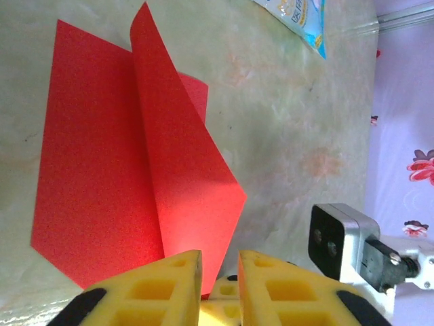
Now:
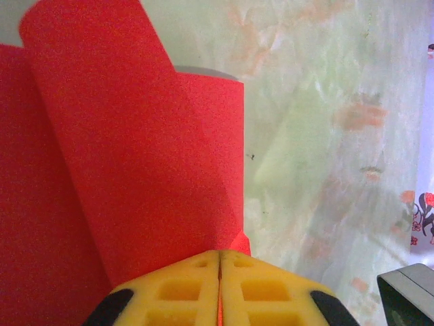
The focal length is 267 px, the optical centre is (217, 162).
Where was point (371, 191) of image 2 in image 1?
[314, 198]
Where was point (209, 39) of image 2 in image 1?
[217, 64]
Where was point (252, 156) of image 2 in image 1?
[230, 127]
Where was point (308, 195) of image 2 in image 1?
[262, 170]
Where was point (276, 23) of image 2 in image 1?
[250, 66]
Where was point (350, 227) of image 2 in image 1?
[294, 215]
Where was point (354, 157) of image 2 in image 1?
[299, 164]
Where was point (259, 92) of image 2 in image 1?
[237, 96]
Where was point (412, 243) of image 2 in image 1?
hidden
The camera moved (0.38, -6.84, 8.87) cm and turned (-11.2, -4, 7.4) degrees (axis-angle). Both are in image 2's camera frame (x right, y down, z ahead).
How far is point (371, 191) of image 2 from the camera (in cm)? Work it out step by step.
Match in image 1: (314, 198)
Lens distortion: small
Without the rotation = (314, 198) rotated by (11.2, 4, -7.4) degrees = (336, 132)
Parallax in y = 132 − 191 = -59 px
Pixels from centre = 132 − 162 = -30 px
Depth = (focal length × move down − pixels from centre × move ahead) / parallax = (267 × (-6.84) − (-30) × 8.87) / (-59) = (-1826.28 − (-266.1)) / (-59) = -1560.18 / (-59) = 26.4 cm
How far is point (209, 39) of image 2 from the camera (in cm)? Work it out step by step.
Match in image 1: (217, 64)
Lens distortion: small
Without the rotation = (217, 64) rotated by (11.2, 4, -7.4) degrees = (219, -1)
Parallax in y = -1 − 39 = -40 px
Pixels from centre = -1 − 162 = -163 px
Depth = (focal length × move down − pixels from centre × move ahead) / parallax = (267 × (-6.84) − (-163) × 8.87) / (-40) = (-1826.28 − (-1445.81)) / (-40) = -380.47 / (-40) = 9.5 cm
